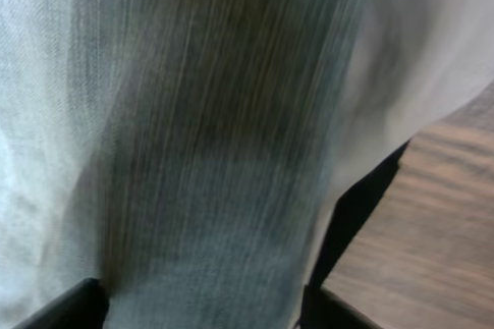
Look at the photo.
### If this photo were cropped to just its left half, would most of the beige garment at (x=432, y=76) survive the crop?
No.

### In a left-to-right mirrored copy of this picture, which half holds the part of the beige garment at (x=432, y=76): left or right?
Left.

